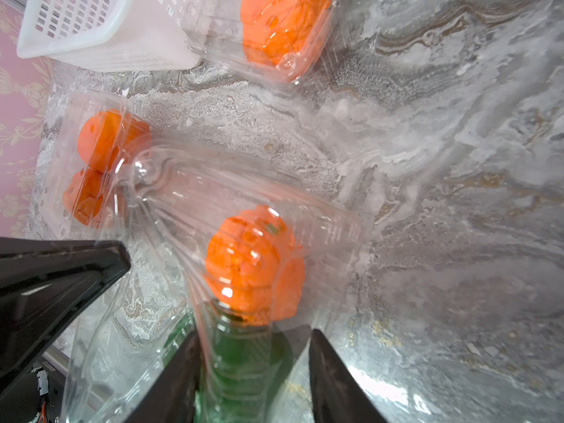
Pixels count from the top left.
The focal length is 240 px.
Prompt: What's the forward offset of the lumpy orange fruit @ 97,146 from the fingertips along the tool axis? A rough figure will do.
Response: ~7 in

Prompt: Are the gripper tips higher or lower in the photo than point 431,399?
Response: Higher

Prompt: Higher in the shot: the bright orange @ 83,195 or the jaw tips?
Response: The bright orange @ 83,195

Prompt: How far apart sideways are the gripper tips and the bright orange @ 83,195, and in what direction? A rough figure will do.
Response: Left by 7 in

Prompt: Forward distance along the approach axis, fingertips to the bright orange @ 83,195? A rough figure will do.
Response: ~7 in

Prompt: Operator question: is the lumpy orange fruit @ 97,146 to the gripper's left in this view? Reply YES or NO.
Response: YES

